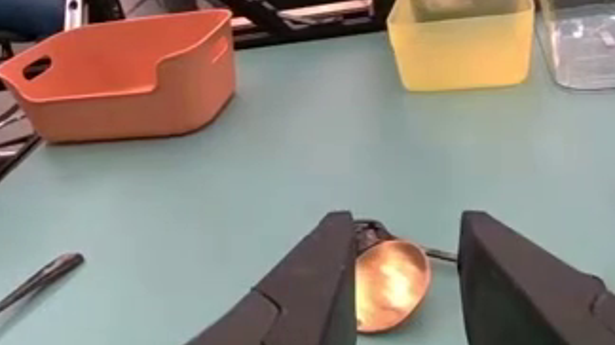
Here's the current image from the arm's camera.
In this image, the depth of the spot at (534, 163) is roughly 16 inches.
In the depth comparison of the spot at (450, 332) and the spot at (272, 196), the closer one is the spot at (450, 332).
A straight line from the spot at (262, 254) to the spot at (272, 196) would be 3 inches long.
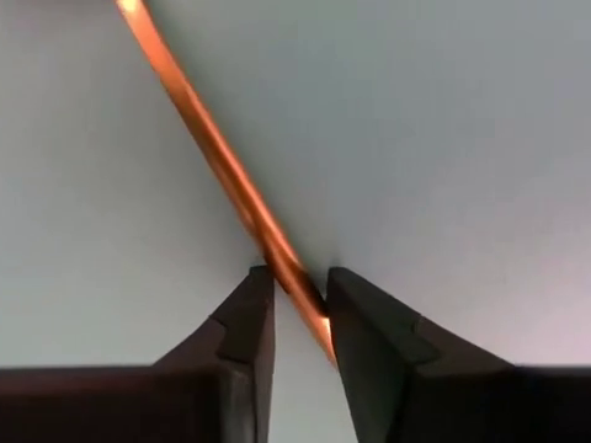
In this image, the depth of the spot at (482, 70) is roughly 3 inches.
In the depth comparison of the spot at (211, 97) and the spot at (4, 345), the closer one is the spot at (211, 97).
A straight line from the spot at (482, 70) to the spot at (32, 241) would be 4 inches long.
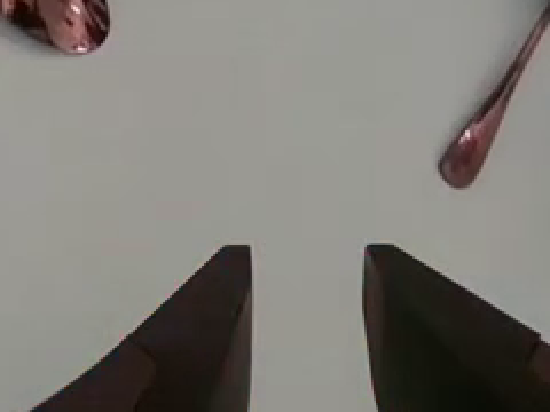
In this image, the depth of the spot at (51, 49) is roughly 10 inches.
In the depth comparison of the spot at (108, 8) and the spot at (528, 92), the closer one is the spot at (108, 8).
A straight line from the spot at (108, 8) to the spot at (51, 49) would be 1 inch long.
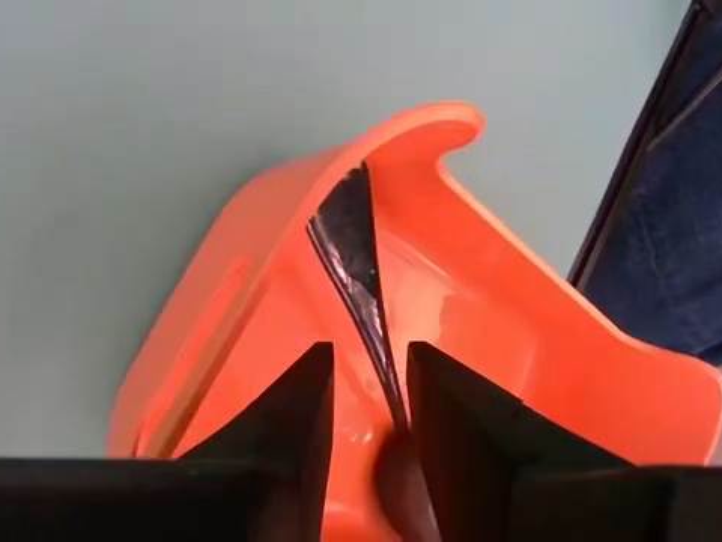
In this image, the depth of the spot at (352, 365) is roughly 7 inches.
In the depth comparison of the spot at (540, 26) and the spot at (417, 193), the closer one is the spot at (417, 193).
A straight line from the spot at (540, 26) to the spot at (585, 176) would be 3 inches long.
